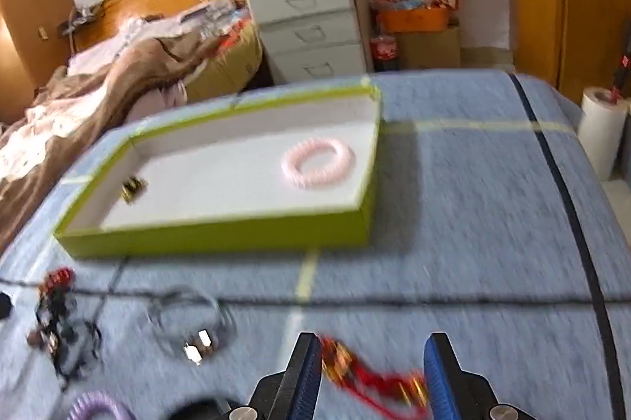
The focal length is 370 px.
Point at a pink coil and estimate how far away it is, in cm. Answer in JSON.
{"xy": [333, 171], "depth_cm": 25.3}
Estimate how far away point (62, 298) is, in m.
0.216
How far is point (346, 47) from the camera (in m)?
1.210
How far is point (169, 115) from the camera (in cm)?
41.6
